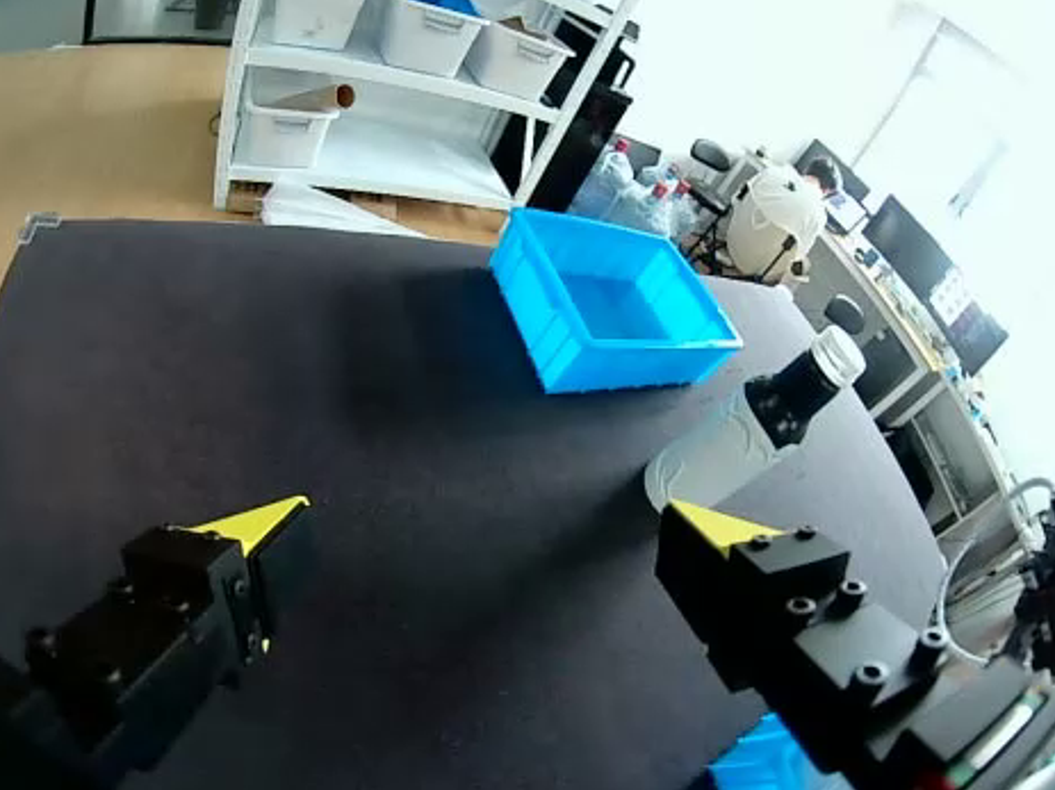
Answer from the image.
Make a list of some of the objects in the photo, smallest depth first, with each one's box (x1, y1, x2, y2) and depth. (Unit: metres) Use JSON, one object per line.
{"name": "white bottle", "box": [645, 326, 864, 512], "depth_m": 0.288}
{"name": "blue plastic bin", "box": [490, 209, 741, 394], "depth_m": 0.513}
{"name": "white metal shelf", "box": [244, 18, 558, 123], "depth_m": 1.190}
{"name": "cardboard tube", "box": [267, 84, 355, 112], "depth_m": 1.258}
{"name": "white storage bin", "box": [235, 98, 340, 168], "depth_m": 1.299}
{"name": "white storage bin", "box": [467, 23, 574, 100], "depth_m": 1.337}
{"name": "white metal shelf", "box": [230, 114, 513, 212], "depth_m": 1.604}
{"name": "white bottle", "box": [567, 139, 633, 219], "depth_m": 1.952}

